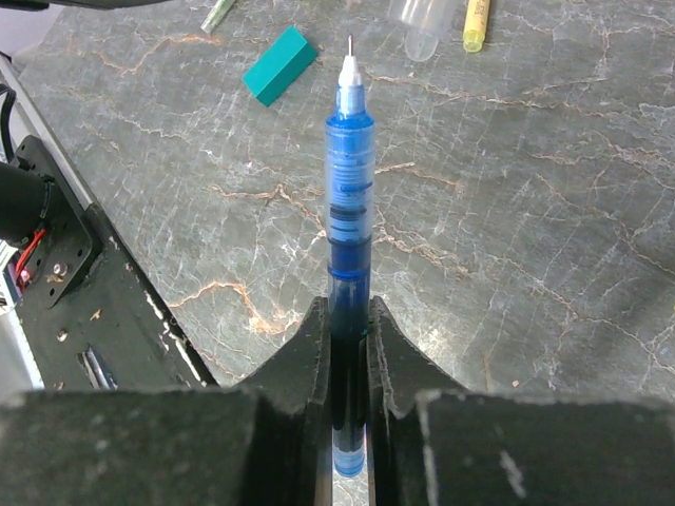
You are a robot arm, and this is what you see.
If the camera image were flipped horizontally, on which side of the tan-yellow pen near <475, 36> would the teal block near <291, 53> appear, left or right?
Right.

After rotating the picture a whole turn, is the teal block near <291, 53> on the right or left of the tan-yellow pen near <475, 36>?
Left.

